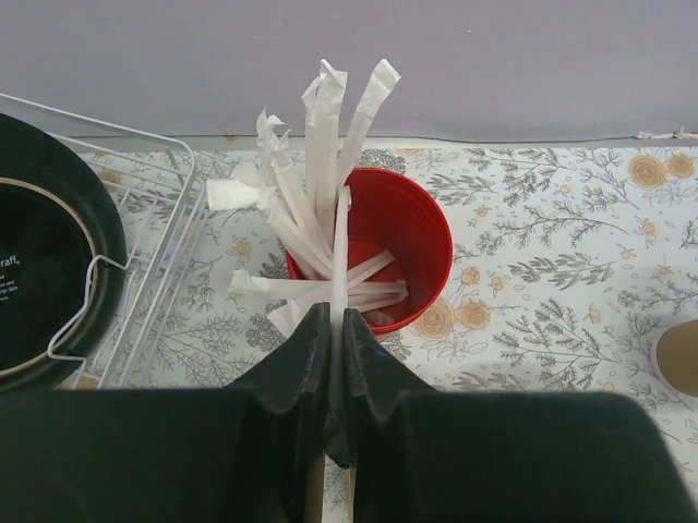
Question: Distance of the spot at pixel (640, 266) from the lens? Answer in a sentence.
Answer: The spot at pixel (640, 266) is at a depth of 42.9 cm.

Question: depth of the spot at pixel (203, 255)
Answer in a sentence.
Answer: The spot at pixel (203, 255) has a depth from the camera of 41.7 cm.

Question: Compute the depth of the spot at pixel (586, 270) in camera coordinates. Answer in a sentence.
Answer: The spot at pixel (586, 270) lies at roughly 42.6 cm from the camera.

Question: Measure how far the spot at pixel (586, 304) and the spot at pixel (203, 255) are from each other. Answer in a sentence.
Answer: A string stretched from the spot at pixel (586, 304) to the spot at pixel (203, 255) would measure 37.8 cm.

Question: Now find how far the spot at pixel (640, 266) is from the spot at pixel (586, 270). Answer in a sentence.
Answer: The vector from the spot at pixel (586, 270) to the spot at pixel (640, 266) has a length of 5.8 cm.

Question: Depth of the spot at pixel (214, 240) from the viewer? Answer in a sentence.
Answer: The depth of the spot at pixel (214, 240) is 42.2 cm.

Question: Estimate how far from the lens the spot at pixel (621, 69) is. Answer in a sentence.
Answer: The estimated depth of the spot at pixel (621, 69) from the camera is 38.2 cm.

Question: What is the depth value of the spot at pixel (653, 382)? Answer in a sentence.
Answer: The estimated depth of the spot at pixel (653, 382) from the camera is 39.9 cm.

